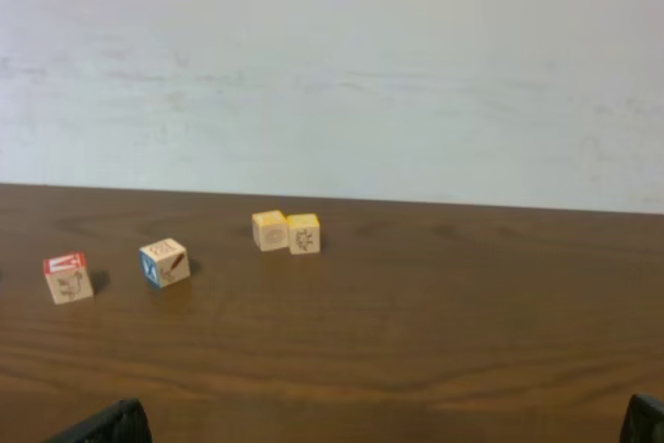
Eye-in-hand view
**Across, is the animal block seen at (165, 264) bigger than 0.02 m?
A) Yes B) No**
A

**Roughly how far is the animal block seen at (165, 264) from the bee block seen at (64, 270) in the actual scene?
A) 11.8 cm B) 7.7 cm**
B

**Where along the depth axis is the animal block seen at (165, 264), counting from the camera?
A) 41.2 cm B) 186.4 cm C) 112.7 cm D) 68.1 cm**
A

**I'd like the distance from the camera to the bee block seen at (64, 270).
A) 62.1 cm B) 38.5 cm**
B

